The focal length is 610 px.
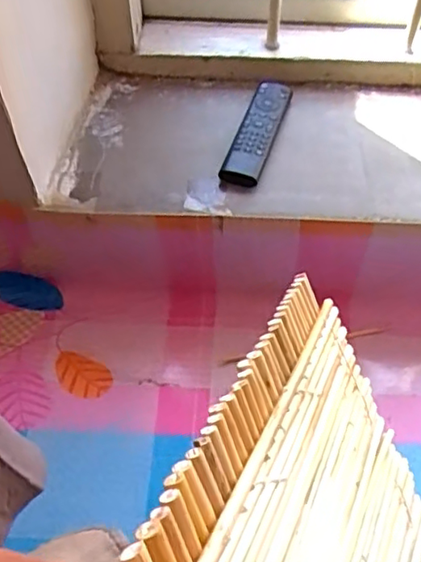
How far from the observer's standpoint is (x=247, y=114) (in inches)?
26.94

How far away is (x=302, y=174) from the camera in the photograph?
2.159 feet

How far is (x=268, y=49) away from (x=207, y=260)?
0.265m

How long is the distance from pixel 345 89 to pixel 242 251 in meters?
0.240

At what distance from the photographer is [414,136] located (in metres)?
0.698

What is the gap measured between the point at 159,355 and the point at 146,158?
0.241 metres

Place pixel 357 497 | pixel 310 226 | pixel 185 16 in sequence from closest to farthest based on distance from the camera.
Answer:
pixel 357 497, pixel 310 226, pixel 185 16

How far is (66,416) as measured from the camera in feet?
2.254

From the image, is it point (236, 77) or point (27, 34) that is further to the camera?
point (27, 34)

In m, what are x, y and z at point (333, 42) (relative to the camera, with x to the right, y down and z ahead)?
(0.150, -0.290, 0.744)

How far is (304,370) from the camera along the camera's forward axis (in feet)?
1.222

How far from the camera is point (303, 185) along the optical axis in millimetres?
648

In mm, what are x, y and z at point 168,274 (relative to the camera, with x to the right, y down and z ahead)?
(-48, -7, 702)

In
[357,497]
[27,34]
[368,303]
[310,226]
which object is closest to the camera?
[357,497]

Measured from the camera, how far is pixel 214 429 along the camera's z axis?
0.273 metres

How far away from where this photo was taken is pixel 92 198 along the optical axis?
643 millimetres

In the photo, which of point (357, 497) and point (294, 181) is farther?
point (294, 181)

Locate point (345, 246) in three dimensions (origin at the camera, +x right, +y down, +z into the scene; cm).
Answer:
(14.7, -3.7, 65.2)

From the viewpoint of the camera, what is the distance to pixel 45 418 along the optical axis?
68.6 cm

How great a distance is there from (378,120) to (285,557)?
55.3cm

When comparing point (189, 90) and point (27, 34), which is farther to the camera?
point (27, 34)

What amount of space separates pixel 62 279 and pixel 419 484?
0.475 meters

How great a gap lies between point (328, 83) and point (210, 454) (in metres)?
0.576
